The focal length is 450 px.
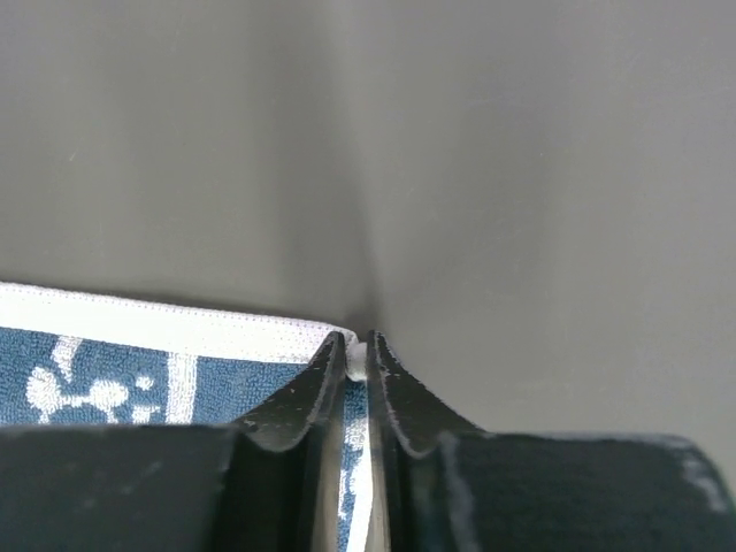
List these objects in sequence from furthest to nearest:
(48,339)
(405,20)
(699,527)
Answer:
(48,339), (405,20), (699,527)

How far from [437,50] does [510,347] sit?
0.097 meters

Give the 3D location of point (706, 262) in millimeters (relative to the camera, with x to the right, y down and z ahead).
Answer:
(109, -6, 143)

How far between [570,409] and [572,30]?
12.1 centimetres

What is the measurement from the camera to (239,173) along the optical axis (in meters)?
0.141

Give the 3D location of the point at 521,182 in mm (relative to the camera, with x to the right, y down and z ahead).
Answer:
(48, -30, 140)

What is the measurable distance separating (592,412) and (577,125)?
0.316 feet

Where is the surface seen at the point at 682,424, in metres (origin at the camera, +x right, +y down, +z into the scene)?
(0.110, 0.051, 0.156)

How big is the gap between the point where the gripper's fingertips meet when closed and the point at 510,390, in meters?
0.056

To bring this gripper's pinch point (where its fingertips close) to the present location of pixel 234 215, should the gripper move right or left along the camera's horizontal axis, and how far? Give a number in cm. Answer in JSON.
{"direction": "left", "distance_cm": 3.9}

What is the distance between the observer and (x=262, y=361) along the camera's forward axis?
149 mm

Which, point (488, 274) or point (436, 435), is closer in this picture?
point (436, 435)

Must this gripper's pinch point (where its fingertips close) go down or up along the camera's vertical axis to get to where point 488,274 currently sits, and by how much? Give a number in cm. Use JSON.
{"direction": "up", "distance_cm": 2.2}

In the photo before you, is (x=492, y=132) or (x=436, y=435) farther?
(x=492, y=132)

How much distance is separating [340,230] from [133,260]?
0.229ft

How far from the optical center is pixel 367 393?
141 mm

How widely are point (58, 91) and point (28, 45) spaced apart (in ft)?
0.048

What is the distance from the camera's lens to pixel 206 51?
134 mm

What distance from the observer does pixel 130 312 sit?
0.482ft

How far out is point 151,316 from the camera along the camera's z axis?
147 mm

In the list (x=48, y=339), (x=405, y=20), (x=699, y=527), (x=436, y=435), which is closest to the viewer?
(x=699, y=527)

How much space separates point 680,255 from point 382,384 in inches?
4.39

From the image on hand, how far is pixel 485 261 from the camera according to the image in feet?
0.477

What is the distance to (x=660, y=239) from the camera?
142 millimetres

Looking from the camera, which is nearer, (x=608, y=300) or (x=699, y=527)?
(x=699, y=527)

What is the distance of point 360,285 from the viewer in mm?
148

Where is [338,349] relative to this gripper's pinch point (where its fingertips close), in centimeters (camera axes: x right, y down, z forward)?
(-0.5, -0.1, -2.2)
